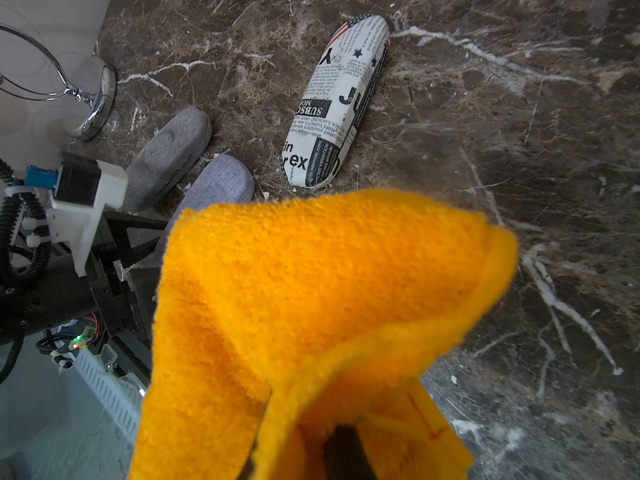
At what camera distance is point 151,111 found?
0.412 m

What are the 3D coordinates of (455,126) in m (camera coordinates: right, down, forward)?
(0.115, -0.090, 0.235)

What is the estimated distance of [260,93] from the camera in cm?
32.6

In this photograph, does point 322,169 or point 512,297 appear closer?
point 512,297

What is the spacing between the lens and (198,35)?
1.276 ft

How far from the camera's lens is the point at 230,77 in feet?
1.151

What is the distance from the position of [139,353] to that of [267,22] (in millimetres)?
439

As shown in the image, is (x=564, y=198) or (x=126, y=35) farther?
(x=126, y=35)

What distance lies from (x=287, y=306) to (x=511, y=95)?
0.252 meters

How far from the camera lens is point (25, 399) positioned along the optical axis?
45.4 centimetres

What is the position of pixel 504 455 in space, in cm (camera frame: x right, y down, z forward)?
(12.9, 14.1, 19.6)

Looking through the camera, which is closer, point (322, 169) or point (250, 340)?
point (250, 340)

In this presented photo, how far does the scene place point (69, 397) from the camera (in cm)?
40.1

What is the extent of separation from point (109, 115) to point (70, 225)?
0.368 meters

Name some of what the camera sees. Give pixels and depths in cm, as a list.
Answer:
- folded orange terry cloth (318, 291): 6.9 cm
- white newsprint-pattern eyeglass case (338, 105): 23.8 cm

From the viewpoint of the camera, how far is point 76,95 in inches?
18.33

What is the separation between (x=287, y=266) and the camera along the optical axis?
0.072 m

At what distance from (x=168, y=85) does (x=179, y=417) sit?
1.516 feet
